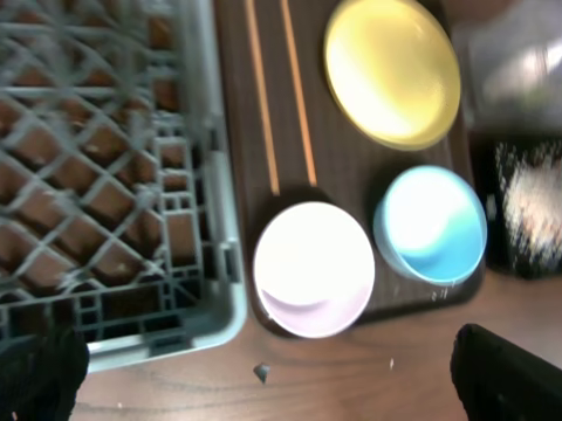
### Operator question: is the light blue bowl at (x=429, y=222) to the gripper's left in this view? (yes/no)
no

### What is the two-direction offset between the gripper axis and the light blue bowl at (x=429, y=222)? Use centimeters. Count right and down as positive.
(19.2, 13.4)

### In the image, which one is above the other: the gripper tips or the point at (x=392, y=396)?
the gripper tips

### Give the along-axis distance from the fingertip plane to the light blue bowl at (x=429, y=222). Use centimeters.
32.0

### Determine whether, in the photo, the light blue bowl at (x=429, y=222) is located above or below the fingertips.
above

